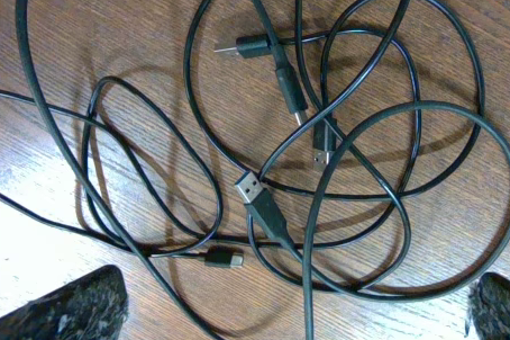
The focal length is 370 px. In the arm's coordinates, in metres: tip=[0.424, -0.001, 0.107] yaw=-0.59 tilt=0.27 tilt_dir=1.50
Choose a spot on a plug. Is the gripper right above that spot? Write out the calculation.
Plug: pixel (322, 136)
Going straight down, the gripper lands at: (334, 175)
Gap right in the picture ≈ -0.006 m
Gap up in the picture ≈ 0.023 m
Picture right, in the arm's axes = (cos(yaw), sin(yaw)) = (cos(-0.59), sin(-0.59)) = (0.831, -0.556)
Picture up, in the arm's axes = (-sin(yaw), cos(yaw)) = (0.556, 0.831)
Move = gap right · picture right + gap up · picture up = -0.006 · (0.831, -0.556) + 0.023 · (0.556, 0.831) = (0.008, 0.022) m
Target = tip + move = (0.424, -0.001) + (0.008, 0.022) = (0.432, 0.021) m
Distance to move = √(0.008² + 0.022²) = 0.023 m
Lined up (within 0.02 m)? 0.023 ≥ 0.02, so no
